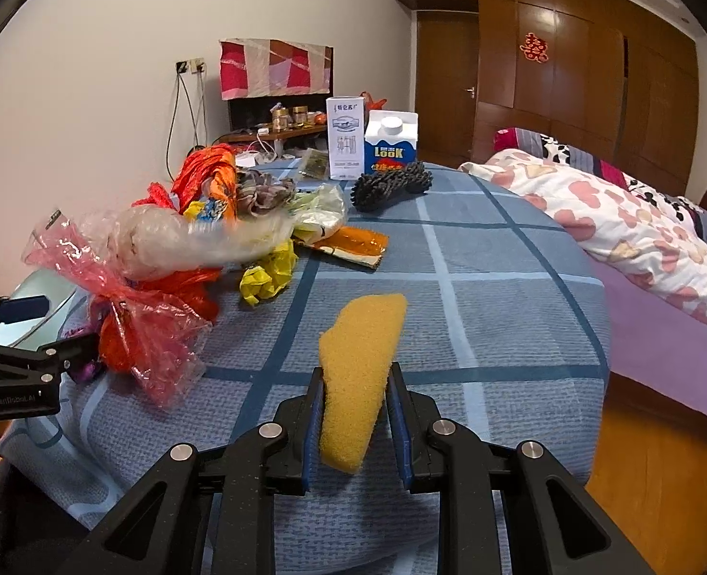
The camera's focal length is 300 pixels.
Give me the depth of pixel 397,482. (in cm) -> 10.1 cm
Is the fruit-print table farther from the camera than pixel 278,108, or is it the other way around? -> no fruit-print table visible
Find the depth of pixel 356,106. (in cm) -> 37.2 cm
Is the yellow wrapper at 268,275 more than 10 cm from where the picture was taken? -> yes
table visible? -> yes
